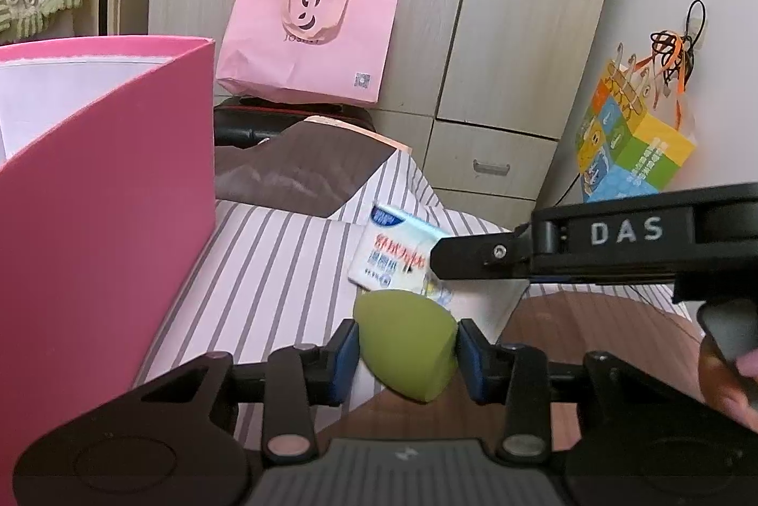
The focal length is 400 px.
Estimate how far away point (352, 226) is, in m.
0.256
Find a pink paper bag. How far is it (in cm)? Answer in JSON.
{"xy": [308, 35], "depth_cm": 66.6}
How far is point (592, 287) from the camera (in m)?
0.253
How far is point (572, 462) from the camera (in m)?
0.053
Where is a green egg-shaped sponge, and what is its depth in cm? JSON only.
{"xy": [406, 334], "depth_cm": 14.6}
